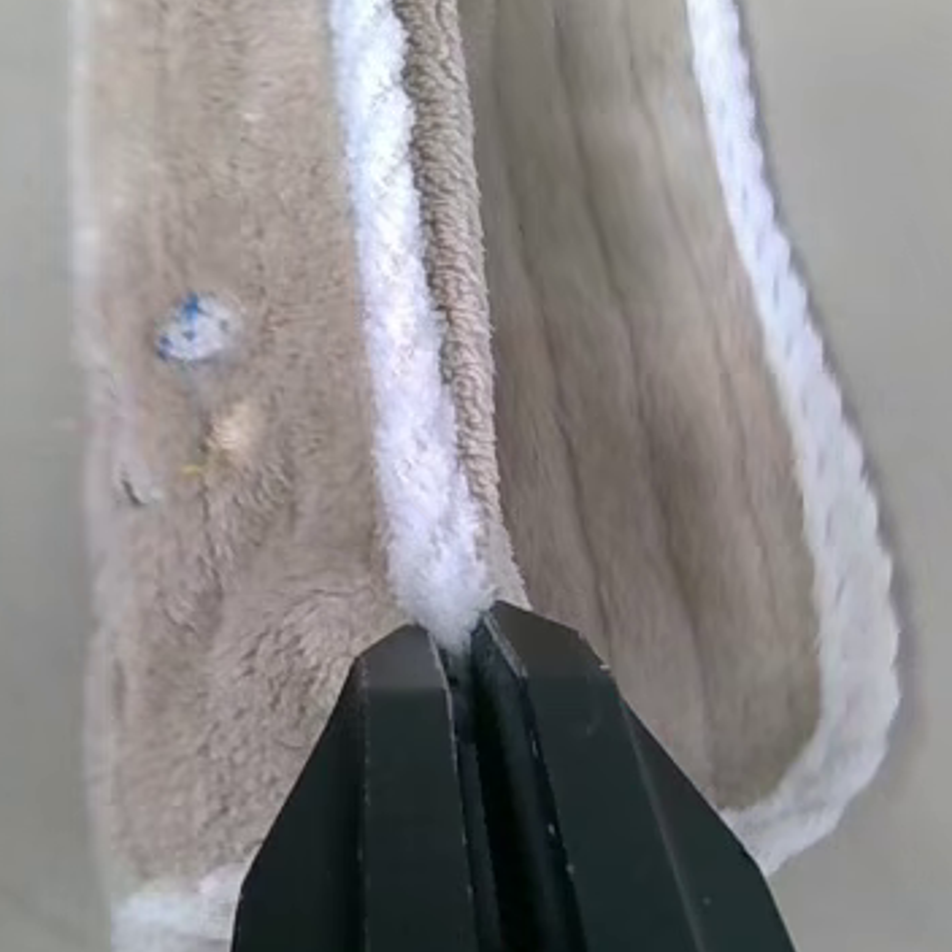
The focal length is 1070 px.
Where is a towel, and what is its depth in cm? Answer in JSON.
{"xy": [444, 331], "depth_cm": 9.9}
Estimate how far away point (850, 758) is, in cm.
13.5
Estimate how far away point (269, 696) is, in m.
0.131
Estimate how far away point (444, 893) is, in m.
0.062
